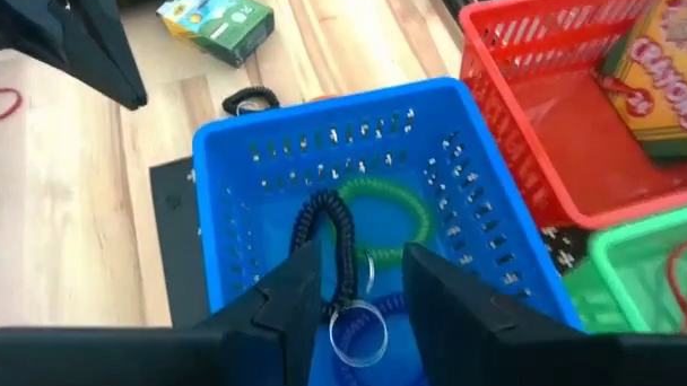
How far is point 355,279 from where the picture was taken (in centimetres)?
16.0

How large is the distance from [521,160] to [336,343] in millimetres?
110

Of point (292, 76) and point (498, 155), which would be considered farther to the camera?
point (292, 76)

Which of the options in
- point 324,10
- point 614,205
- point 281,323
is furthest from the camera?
point 324,10

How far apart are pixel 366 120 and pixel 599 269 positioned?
102 mm

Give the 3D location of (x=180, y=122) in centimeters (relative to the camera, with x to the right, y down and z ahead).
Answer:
(-16.6, -7.2, 36.6)

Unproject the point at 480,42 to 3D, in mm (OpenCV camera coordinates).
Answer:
(61, -67, 163)

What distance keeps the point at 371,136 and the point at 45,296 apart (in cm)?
31.3

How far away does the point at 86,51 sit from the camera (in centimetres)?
16.1

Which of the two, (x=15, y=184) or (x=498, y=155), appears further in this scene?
(x=15, y=184)

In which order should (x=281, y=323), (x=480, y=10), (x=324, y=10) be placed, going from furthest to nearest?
1. (x=324, y=10)
2. (x=480, y=10)
3. (x=281, y=323)

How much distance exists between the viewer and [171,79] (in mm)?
386

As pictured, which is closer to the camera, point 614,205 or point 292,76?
point 614,205

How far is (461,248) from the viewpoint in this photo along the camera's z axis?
16.8 centimetres

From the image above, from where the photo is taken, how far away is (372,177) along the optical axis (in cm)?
18.6

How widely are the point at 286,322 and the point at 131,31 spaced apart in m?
0.469

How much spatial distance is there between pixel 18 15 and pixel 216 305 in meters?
0.152

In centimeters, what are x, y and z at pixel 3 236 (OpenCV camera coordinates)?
(-30.3, 3.9, 31.4)

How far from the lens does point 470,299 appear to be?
0.070 metres

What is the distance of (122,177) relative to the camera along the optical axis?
340 millimetres

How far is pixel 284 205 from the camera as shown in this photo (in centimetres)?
18.4

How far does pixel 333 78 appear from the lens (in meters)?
0.394

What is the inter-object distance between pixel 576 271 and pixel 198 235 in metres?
0.170
